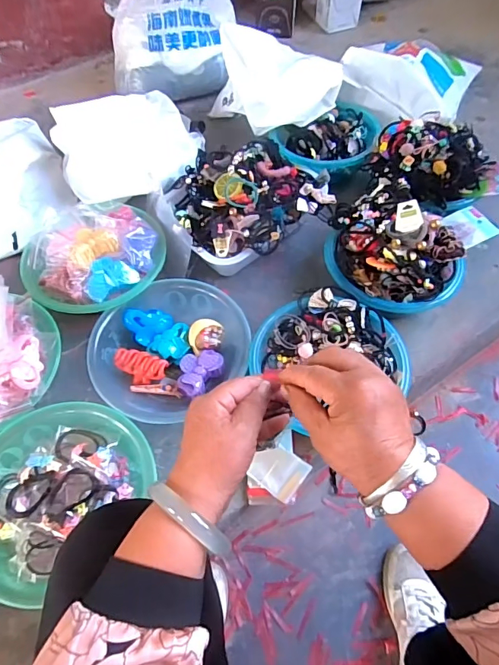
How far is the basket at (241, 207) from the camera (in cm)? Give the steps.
Opposite edges: (166, 193), (331, 193)
Real size ≈ 30.1 cm
Apparent size = 331 - 166 = 165 px
Focal length ≈ 440 px
Depth = focal length * real size / apparent size = 440 * 30.1 / 165 = 80.3 cm
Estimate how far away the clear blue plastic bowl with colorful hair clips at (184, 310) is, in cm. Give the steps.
Opposite edges: (86, 349), (250, 349)
Real size ≈ 25.7 cm
Apparent size = 250 - 86 = 164 px
Depth = focal length * real size / apparent size = 440 * 25.7 / 164 = 69.0 cm
